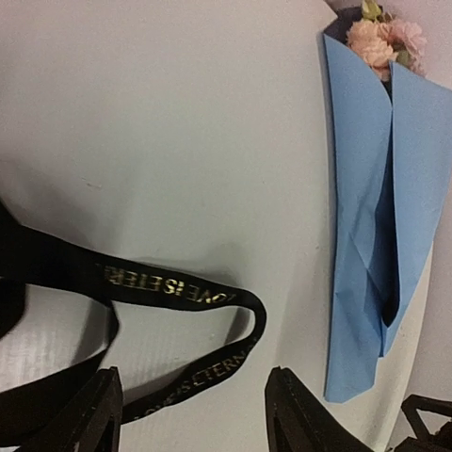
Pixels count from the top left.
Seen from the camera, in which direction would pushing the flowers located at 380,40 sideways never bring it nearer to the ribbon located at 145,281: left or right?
right
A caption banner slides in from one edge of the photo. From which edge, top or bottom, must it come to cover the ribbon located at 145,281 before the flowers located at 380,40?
bottom
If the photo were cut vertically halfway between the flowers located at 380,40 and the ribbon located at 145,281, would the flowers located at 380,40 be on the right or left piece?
right
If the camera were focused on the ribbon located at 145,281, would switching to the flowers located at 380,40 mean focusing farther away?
yes
